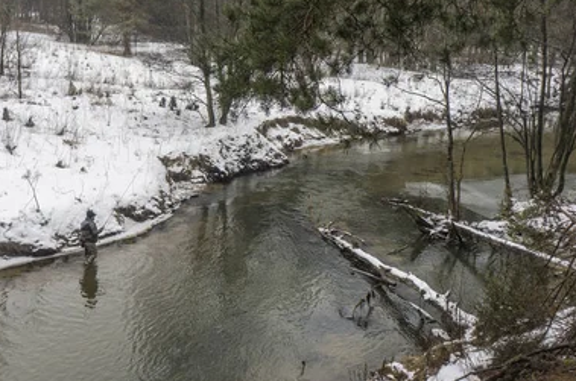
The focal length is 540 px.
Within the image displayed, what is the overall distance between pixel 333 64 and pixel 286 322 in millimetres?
4862

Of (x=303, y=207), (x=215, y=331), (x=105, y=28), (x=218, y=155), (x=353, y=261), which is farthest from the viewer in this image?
(x=105, y=28)

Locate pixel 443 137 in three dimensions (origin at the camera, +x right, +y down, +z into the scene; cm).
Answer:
(721, -248, 2491)

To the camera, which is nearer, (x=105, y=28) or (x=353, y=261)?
(x=353, y=261)

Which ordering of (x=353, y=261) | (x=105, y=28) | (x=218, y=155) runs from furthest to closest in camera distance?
(x=105, y=28) > (x=218, y=155) > (x=353, y=261)

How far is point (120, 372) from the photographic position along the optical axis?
742cm

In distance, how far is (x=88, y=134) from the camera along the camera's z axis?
55.1 ft

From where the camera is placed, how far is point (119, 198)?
13.2 meters

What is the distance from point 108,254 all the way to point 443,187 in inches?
402

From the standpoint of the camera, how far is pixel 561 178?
507 inches

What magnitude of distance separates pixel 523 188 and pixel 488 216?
358 centimetres

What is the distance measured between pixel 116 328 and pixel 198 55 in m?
9.71

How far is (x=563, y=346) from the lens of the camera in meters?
3.45

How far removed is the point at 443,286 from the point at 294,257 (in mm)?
3074

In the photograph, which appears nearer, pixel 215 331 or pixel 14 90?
pixel 215 331

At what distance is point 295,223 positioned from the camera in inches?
523

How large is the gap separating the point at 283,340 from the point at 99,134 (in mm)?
11398

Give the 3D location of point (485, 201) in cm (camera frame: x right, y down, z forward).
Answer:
(567, 30, 1538)

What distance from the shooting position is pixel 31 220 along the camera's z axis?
11525 mm

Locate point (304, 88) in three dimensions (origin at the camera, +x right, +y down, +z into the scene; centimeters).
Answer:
(16, -98, 516)

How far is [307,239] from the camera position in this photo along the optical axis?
1226 cm

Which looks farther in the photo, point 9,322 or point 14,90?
point 14,90

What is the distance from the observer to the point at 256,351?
313 inches
